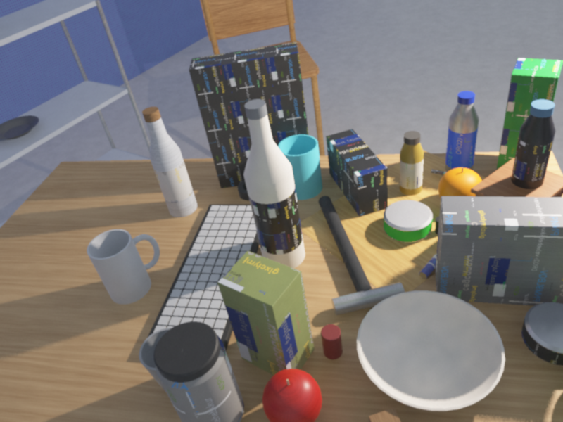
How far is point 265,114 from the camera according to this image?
0.696 metres

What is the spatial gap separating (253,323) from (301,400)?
0.362ft

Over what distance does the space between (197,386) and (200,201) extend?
1.807 ft

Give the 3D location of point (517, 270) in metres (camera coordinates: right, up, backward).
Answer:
(0.331, -0.083, -0.684)

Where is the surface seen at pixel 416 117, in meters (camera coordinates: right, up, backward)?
(0.709, 0.494, -2.570)

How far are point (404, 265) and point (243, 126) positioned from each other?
0.417m

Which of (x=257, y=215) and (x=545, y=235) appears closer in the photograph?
(x=545, y=235)

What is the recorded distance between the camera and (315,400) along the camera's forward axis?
1.965 feet

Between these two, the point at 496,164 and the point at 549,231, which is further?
the point at 496,164

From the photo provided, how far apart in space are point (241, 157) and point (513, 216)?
55.7 centimetres

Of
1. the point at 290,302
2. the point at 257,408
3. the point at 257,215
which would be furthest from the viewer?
the point at 257,215

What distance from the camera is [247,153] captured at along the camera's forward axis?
1.021m

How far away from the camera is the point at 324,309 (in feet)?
2.532

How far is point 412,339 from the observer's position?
70.1cm

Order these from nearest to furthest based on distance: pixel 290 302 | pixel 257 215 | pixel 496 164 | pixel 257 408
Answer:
pixel 290 302 < pixel 257 408 < pixel 257 215 < pixel 496 164

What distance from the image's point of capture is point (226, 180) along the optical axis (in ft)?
3.480

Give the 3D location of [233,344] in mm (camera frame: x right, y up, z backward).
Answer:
(-72, -204, -744)

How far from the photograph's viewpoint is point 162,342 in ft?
1.890

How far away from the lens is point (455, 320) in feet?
2.266

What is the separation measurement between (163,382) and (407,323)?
0.354m

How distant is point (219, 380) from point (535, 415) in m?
0.388

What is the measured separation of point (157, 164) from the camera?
0.935 metres
